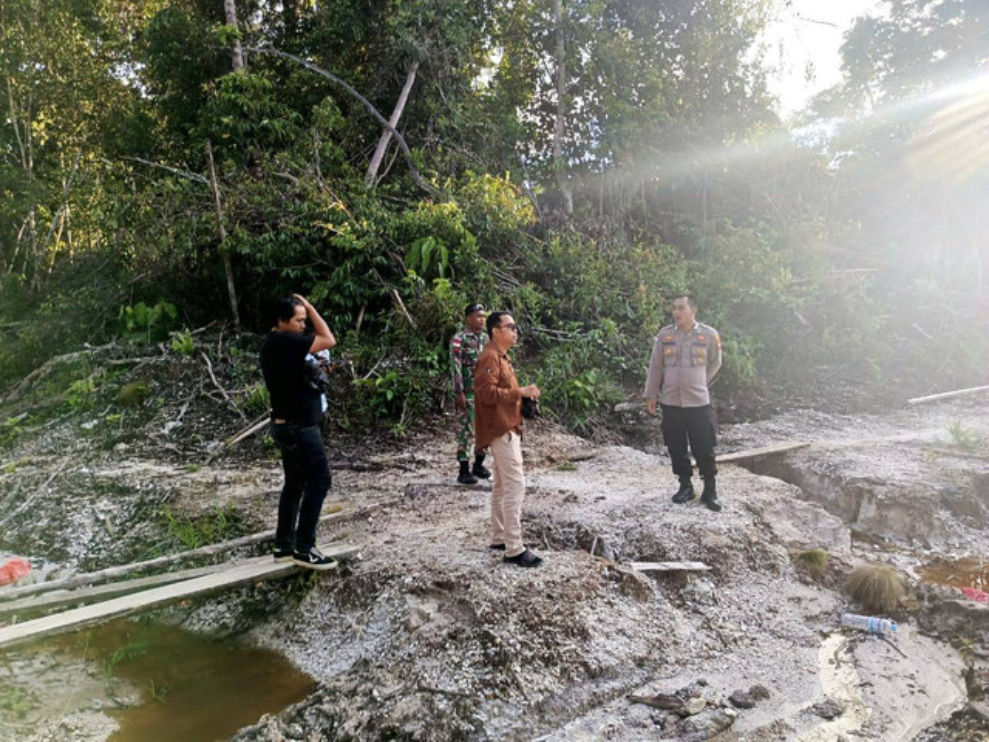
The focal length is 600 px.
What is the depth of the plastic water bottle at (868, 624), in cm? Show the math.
Endpoints: (840, 619), (896, 628)
True size ≈ 36.1 cm
Size in pixels = √((896 − 840)² + (628 − 619)²) = 57 px
Distance = focal length × true size / size in pixels = 600 × 36.1 / 57 = 380.0 cm
